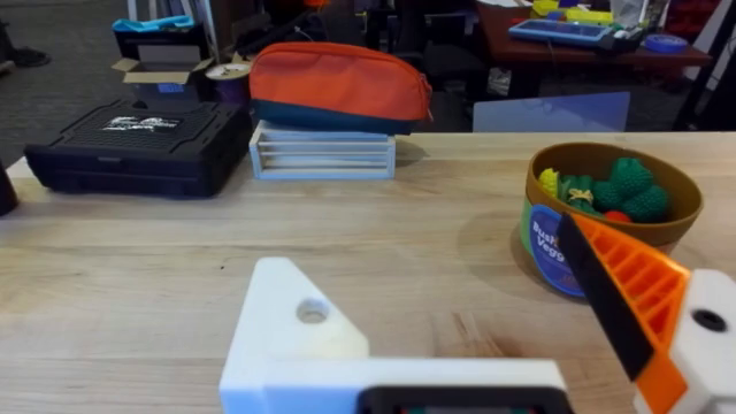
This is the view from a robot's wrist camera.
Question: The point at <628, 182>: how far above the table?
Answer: Its height is 9.0 cm.

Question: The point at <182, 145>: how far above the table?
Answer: Its height is 6.0 cm.

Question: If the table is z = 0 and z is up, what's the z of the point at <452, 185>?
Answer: Its height is 0.0 cm.

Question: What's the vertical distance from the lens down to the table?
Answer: The camera is at 29.3 cm.

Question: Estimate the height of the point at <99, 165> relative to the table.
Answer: Its height is 4.2 cm.

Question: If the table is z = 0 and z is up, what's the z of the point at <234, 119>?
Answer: It's 5.6 cm up.

